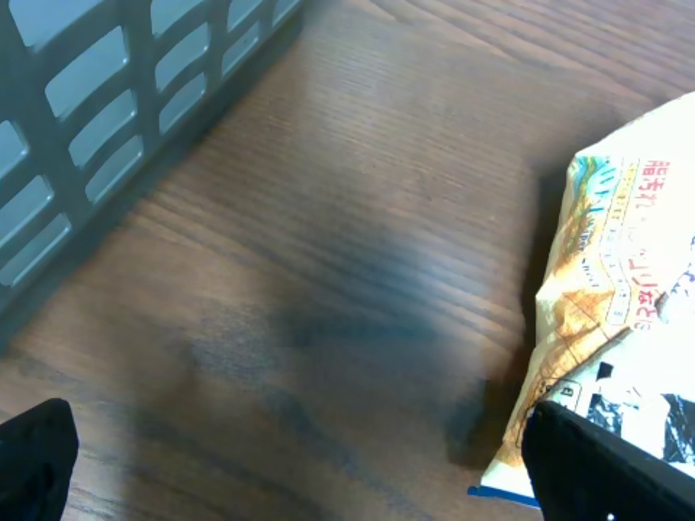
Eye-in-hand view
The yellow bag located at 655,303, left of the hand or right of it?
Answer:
The answer is right.
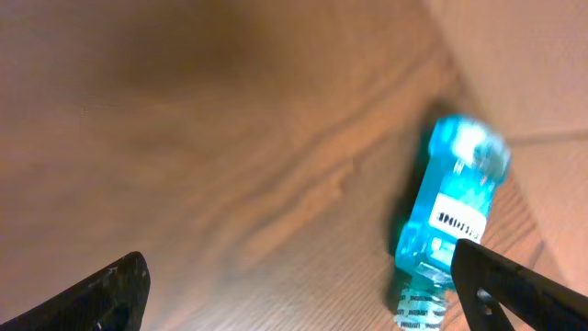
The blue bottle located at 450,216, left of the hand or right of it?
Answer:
The answer is right.
